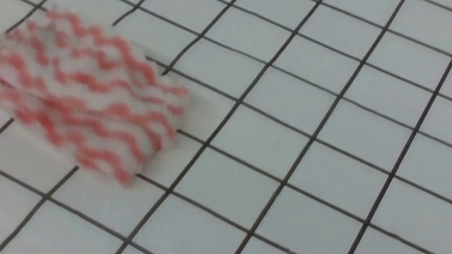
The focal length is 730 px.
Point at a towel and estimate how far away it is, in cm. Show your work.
Pixel: (80, 96)
Opposite edges: (9, 33), (165, 148)
Size in the image = √((165 - 9)² + (148 - 33)²) = 194 px
Physical size ≈ 11.0 cm
Depth = focal length · physical size / size in the image = 730 · 11.0 / 194 = 41.4 cm
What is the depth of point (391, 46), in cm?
45.5
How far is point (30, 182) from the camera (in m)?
0.358
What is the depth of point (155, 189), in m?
0.366
